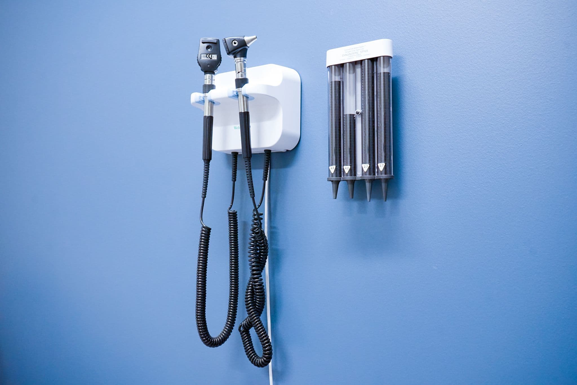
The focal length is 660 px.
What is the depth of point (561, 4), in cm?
101.4
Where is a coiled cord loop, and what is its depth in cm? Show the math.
Location: (204, 264)
Edges: (214, 347), (233, 153)
Span in pixels = √((233 − 214)² + (347 − 153)²) = 195 px
True span ≈ 36.5 cm
Depth = focal length × true span ÷ span in pixels = 660 × 36.5 ÷ 195 = 123.5 cm
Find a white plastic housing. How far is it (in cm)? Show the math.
Location: (262, 109)
Edges: (194, 105), (300, 101)
Span in pixels = √((300 − 194)² + (105 − 101)²) = 106 px
True span ≈ 19.4 cm
Depth = focal length × true span ÷ span in pixels = 660 × 19.4 ÷ 106 = 120.8 cm
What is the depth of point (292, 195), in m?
1.239
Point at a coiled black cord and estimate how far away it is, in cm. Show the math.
Location: (255, 276)
Edges: (255, 364), (266, 151)
Span in pixels = √((266 − 255)² + (364 − 151)²) = 213 px
True span ≈ 38.8 cm
Depth = focal length × true span ÷ span in pixels = 660 × 38.8 ÷ 213 = 120.2 cm
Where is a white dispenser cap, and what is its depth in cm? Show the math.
Location: (360, 52)
Edges: (326, 58), (392, 45)
Span in pixels = √((392 − 326)² + (58 − 45)²) = 67 px
True span ≈ 11.2 cm
Depth = focal length × true span ÷ span in pixels = 660 × 11.2 ÷ 67 = 110.3 cm
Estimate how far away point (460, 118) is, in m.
1.082
